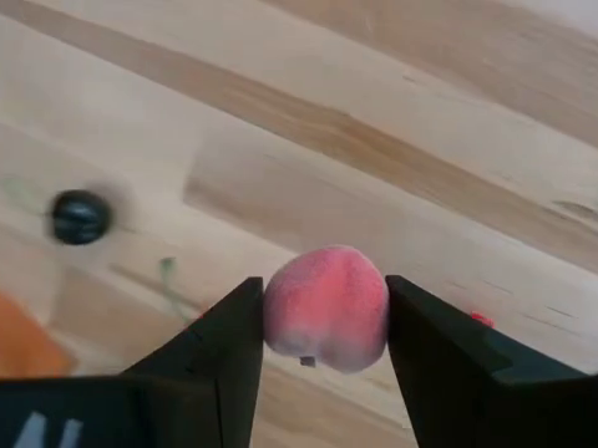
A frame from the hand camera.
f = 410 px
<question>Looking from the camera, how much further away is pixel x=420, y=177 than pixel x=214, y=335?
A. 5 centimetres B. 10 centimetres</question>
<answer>B. 10 centimetres</answer>
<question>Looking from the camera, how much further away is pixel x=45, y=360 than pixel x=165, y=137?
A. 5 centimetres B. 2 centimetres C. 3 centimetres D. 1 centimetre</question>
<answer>C. 3 centimetres</answer>
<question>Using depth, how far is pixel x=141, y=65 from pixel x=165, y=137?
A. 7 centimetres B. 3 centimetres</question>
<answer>B. 3 centimetres</answer>
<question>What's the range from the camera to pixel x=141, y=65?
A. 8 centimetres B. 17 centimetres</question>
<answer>B. 17 centimetres</answer>
